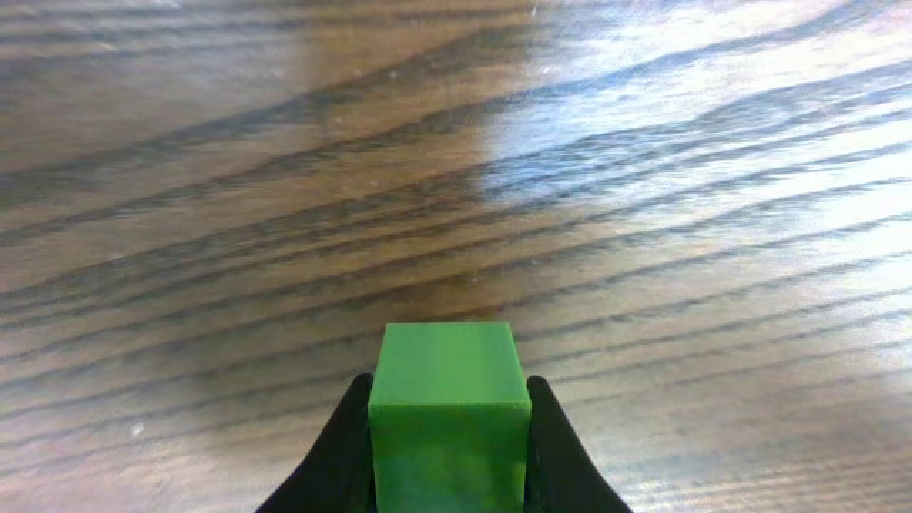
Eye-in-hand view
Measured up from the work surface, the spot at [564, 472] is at five centimetres.
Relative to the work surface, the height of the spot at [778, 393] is zero centimetres.
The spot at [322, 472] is five centimetres above the work surface.
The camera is ten centimetres above the work surface.
